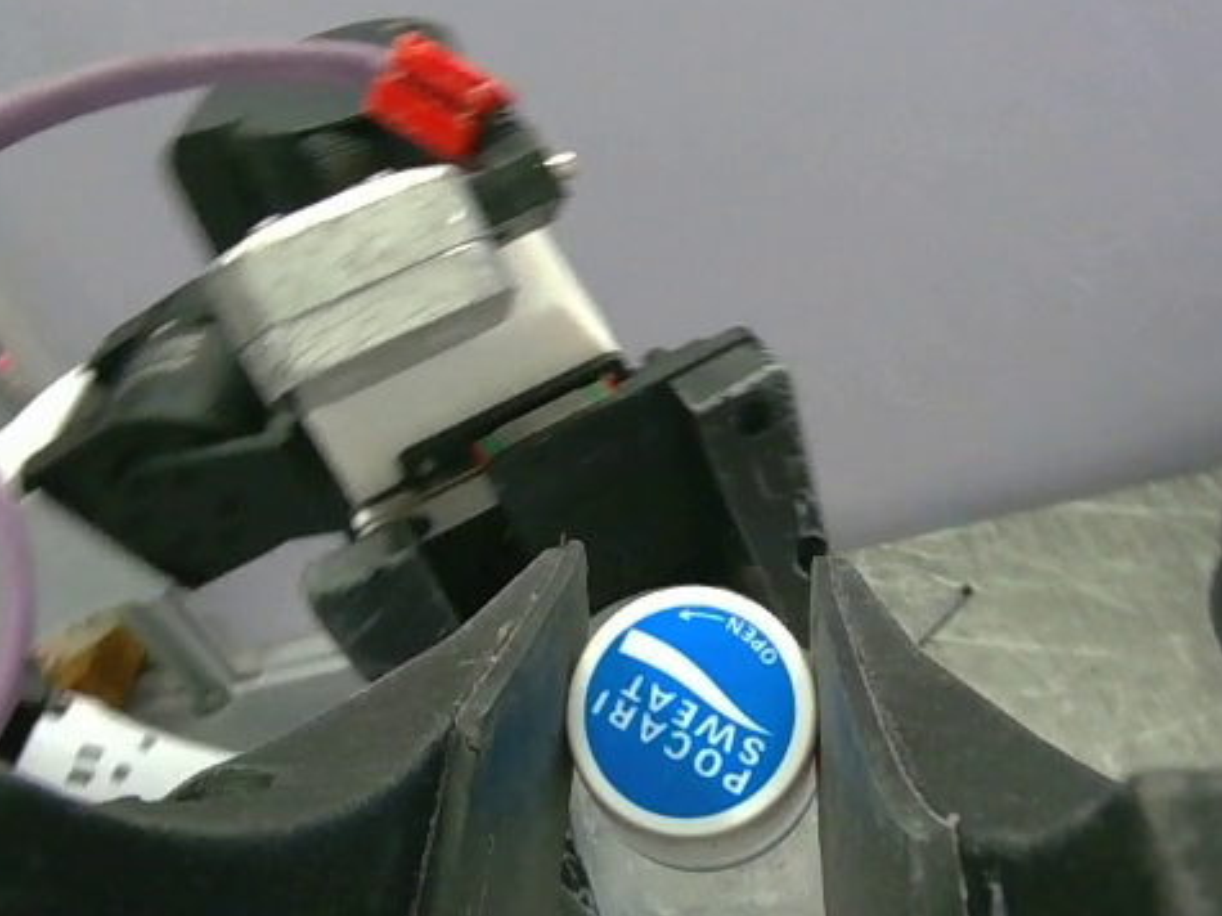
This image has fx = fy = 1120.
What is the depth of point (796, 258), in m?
0.67
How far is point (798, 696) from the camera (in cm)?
12.5
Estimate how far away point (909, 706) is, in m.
0.09
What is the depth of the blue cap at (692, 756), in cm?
12.1
